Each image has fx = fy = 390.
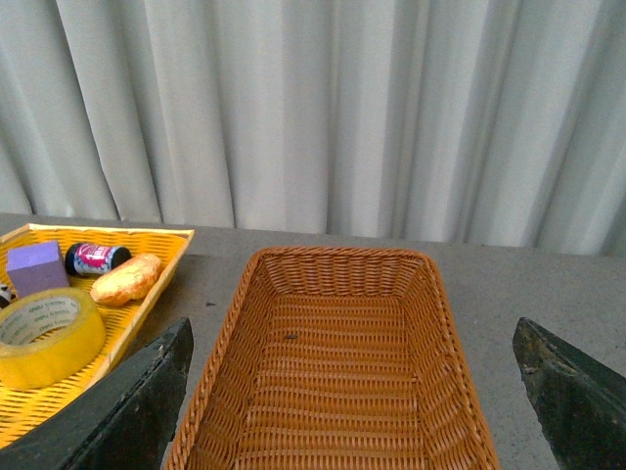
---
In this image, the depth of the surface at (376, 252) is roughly 52.4 cm.
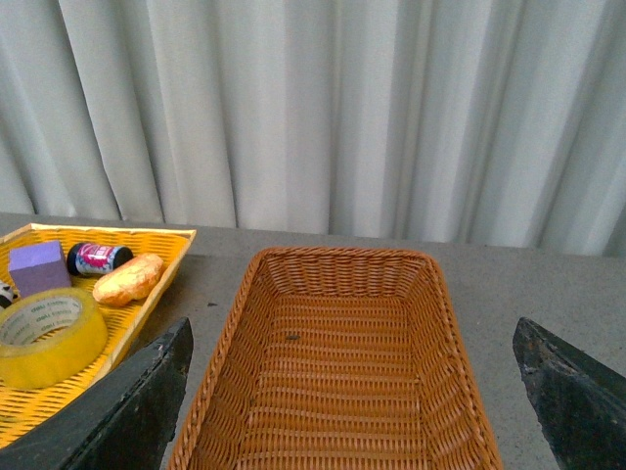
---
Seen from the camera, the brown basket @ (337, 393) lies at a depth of 39.8 cm.
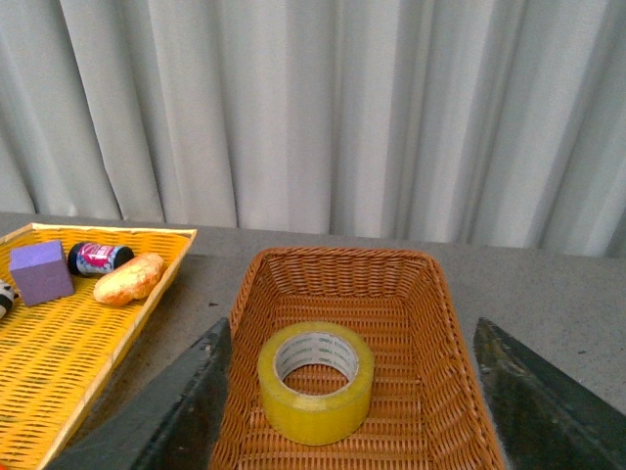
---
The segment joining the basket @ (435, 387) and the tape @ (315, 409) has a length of 12.9 cm.
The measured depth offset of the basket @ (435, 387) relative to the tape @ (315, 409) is 5.1 cm.
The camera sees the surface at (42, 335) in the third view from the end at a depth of 46.4 cm.
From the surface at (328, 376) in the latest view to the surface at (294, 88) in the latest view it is 40.5 cm.
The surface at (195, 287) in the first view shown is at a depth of 57.2 cm.
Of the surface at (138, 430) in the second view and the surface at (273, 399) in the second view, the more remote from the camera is the surface at (273, 399) in the second view.
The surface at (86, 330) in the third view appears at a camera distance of 48.4 cm.
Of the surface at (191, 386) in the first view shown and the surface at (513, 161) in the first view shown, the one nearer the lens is the surface at (191, 386) in the first view shown.
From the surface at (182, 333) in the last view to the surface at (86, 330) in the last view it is 11.9 cm.
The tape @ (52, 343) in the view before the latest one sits 40.6 cm from the camera.
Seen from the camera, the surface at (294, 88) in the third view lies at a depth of 57.5 cm.
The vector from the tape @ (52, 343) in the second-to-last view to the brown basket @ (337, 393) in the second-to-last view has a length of 30.4 cm.
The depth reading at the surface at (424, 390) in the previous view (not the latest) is 39.0 cm.
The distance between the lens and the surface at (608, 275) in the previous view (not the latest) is 59.4 cm.
